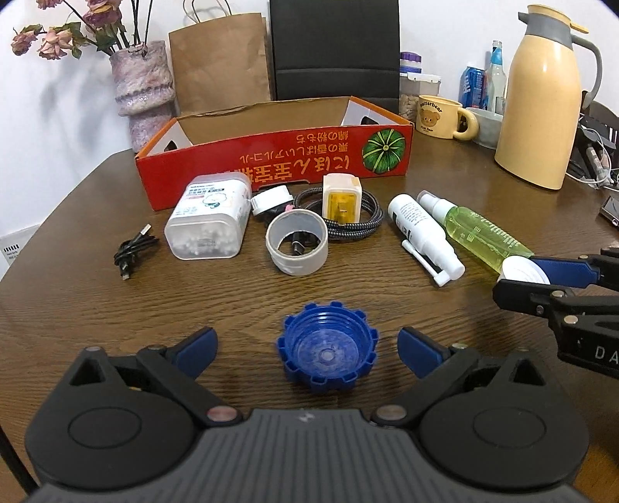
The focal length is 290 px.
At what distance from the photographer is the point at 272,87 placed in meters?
0.559

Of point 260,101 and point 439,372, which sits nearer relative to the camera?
point 439,372

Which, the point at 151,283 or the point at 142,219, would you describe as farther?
the point at 142,219

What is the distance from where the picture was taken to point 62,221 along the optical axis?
336mm

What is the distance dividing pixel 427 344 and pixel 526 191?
0.396 metres

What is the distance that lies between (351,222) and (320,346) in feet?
0.427

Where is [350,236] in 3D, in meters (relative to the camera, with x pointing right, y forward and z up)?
(0.036, 0.244, 0.018)

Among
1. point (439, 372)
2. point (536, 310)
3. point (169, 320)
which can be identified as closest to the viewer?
point (439, 372)

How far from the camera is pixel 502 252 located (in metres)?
0.200

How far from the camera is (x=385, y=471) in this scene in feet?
0.133

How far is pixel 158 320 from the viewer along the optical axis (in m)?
0.192

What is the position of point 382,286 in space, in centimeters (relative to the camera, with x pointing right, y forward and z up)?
(5.6, 21.1, -2.1)

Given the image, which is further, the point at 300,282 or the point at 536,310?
the point at 300,282

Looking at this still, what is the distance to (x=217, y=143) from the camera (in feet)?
0.930

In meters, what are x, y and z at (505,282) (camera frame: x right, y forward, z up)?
(0.121, 0.148, -0.015)

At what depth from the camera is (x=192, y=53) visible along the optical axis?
0.471 m

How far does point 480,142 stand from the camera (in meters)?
0.498

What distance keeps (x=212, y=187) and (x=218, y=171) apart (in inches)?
2.42

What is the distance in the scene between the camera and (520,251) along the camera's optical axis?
0.620 ft

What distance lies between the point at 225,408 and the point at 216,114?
51.9 cm

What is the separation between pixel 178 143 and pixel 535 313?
0.508 metres

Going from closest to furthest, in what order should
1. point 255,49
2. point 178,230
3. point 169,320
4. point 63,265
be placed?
point 169,320 < point 178,230 < point 63,265 < point 255,49

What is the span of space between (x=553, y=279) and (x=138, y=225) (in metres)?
0.406
